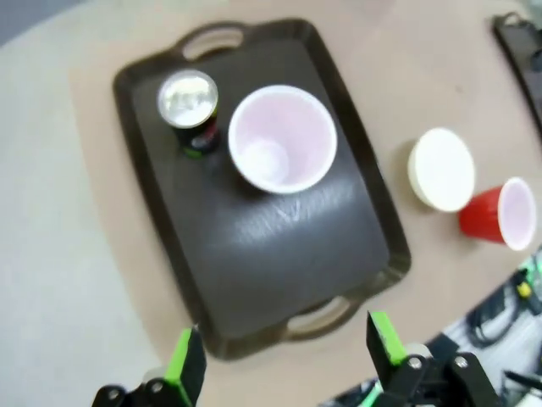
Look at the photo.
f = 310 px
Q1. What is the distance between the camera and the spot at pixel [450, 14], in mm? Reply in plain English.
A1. The distance between the lens and the spot at pixel [450, 14] is 469 millimetres.

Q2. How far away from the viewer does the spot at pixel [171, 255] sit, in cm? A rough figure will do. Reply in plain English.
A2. The estimated depth of the spot at pixel [171, 255] from the camera is 33 centimetres.

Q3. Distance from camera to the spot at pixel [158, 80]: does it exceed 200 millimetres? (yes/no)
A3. Yes

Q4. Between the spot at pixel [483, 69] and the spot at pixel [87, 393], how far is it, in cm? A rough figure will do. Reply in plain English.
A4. The distance separating the spot at pixel [87, 393] and the spot at pixel [483, 69] is roughly 88 centimetres.

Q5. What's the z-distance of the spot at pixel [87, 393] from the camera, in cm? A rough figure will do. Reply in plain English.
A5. From where the picture was taken, the spot at pixel [87, 393] is about 32 centimetres away.

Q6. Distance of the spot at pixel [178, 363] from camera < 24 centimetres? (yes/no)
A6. Yes

